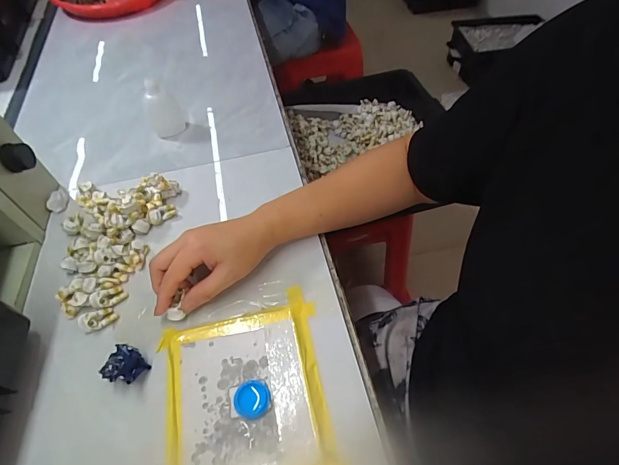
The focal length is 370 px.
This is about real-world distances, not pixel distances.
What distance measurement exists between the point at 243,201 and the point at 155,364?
214 mm

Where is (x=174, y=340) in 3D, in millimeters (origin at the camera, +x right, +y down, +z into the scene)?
(-128, 103, 349)

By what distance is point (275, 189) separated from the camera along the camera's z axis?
477 mm

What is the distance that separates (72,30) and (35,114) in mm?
277

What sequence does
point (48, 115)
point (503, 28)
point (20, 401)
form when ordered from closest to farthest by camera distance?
point (20, 401)
point (48, 115)
point (503, 28)

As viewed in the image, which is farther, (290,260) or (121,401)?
(290,260)

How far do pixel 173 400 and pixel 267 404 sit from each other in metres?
0.08

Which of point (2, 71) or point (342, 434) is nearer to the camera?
point (342, 434)

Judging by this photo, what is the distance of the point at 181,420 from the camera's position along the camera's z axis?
309 millimetres

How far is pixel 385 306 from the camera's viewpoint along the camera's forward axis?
0.88m

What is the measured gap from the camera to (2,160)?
391 mm

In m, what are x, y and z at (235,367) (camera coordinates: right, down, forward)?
(-0.066, 0.122, 0.330)

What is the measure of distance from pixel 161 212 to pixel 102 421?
0.726 feet

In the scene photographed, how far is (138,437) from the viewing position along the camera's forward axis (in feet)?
1.00

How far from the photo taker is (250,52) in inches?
25.78

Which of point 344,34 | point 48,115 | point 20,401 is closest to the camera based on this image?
point 20,401

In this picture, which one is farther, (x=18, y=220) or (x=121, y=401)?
(x=18, y=220)

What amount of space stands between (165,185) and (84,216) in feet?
0.36

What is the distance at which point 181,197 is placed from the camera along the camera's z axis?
0.46 meters

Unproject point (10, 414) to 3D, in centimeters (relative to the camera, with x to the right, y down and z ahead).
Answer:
(-27.7, 16.9, 34.0)

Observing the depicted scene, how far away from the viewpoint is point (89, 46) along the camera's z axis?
28.46 inches

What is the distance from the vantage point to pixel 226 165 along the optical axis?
1.567 ft

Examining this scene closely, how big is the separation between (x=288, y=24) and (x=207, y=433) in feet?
3.60
